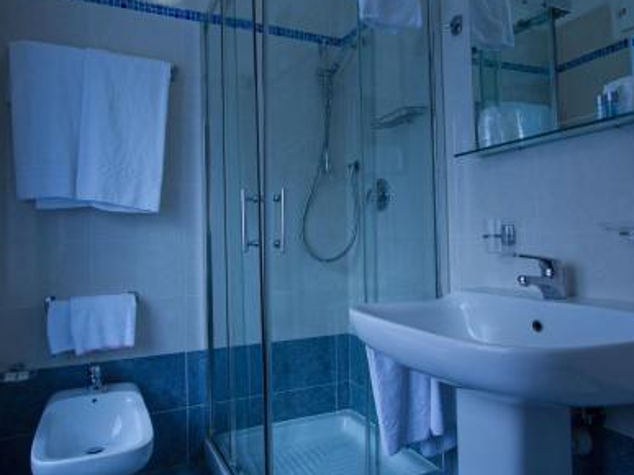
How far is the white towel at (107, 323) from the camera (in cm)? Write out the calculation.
Edges: (69, 323), (136, 323)
True size ≈ 27.9 cm
Size in the image = 136 - 69 = 67 px
Focal length ≈ 440 px
Depth = focal length · true size / size in the image = 440 · 27.9 / 67 = 183.2 cm
